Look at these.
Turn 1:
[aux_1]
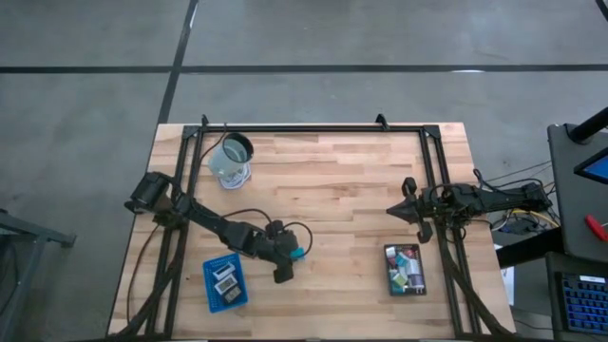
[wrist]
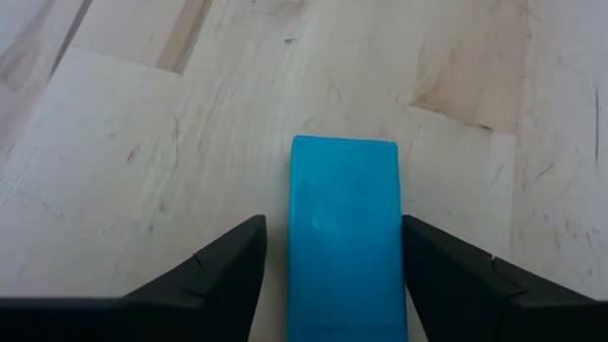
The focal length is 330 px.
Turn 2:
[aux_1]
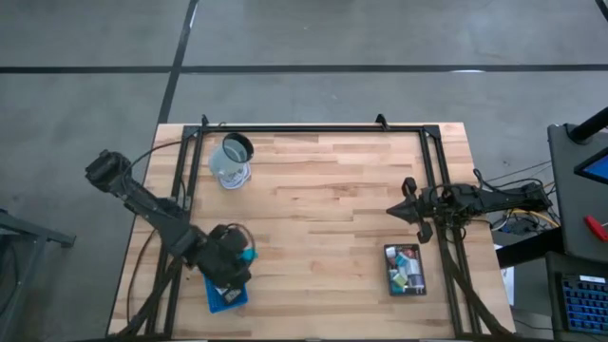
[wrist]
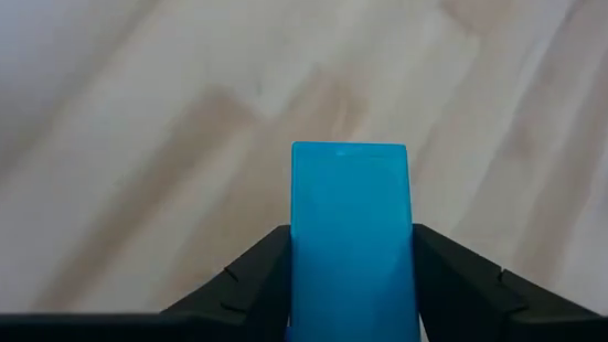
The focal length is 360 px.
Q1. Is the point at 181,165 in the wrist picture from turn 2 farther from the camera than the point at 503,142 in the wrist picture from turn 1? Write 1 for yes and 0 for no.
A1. 1

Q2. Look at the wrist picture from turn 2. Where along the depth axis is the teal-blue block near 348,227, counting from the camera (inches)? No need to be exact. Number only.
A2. 4

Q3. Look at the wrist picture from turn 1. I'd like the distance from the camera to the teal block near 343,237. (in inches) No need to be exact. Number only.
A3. 4

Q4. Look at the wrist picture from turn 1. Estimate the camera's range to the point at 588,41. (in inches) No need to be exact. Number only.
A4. 6

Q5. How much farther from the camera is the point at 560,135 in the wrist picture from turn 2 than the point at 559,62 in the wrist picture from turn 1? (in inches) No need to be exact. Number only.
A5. 4

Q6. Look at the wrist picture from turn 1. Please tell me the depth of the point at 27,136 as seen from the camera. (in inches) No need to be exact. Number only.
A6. 4

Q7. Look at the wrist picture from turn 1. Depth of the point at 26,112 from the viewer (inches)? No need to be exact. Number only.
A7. 4

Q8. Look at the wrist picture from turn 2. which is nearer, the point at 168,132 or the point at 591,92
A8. point at 168,132

